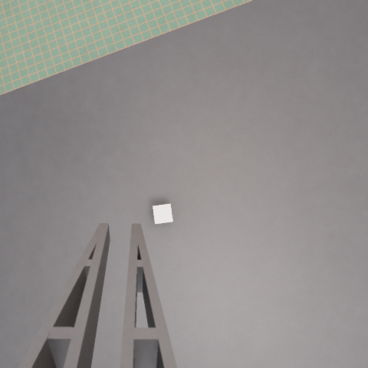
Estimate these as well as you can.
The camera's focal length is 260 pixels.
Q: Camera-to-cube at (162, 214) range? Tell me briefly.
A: Estimated at 38.5 cm.
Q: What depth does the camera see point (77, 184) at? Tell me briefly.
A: Around 41.3 cm.
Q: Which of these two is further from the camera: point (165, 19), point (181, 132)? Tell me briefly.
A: Looks like point (165, 19).
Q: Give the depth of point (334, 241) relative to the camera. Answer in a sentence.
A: Point (334, 241) sits about 41.6 cm away.
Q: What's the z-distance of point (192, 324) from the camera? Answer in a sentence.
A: The depth is 38.9 cm.
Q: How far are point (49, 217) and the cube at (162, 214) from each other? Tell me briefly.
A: About 19.3 cm.
